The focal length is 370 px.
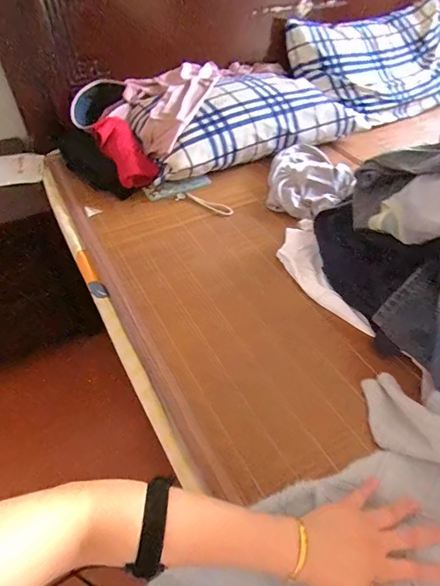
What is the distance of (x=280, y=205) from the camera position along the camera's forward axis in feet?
2.75

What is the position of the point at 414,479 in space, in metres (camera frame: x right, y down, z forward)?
(0.241, 0.231, 0.457)

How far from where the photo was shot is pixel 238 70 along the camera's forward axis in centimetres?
111.8

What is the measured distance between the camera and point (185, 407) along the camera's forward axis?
534mm

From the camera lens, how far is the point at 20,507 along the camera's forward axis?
29.5cm

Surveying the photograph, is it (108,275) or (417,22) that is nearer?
(108,275)

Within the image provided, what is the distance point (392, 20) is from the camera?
3.995 feet

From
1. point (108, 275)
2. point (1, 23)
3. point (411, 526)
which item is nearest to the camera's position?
point (411, 526)

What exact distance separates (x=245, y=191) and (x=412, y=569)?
2.531ft

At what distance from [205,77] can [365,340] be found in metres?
0.83

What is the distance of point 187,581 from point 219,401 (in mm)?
210

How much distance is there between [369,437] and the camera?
0.51 metres

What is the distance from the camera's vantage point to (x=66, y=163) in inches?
36.42

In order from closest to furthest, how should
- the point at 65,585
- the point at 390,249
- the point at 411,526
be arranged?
the point at 411,526
the point at 390,249
the point at 65,585

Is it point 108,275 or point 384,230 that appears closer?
point 384,230

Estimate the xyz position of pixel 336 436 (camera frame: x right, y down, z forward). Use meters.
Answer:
(0.163, 0.199, 0.514)

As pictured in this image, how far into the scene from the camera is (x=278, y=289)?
671 millimetres

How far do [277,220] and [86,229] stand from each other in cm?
41.4

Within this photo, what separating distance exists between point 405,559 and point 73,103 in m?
1.09

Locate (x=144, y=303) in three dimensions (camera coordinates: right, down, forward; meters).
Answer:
(-0.134, 0.019, 0.656)

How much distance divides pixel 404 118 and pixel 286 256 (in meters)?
0.80

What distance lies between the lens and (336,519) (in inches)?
15.84

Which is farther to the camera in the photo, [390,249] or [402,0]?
[402,0]
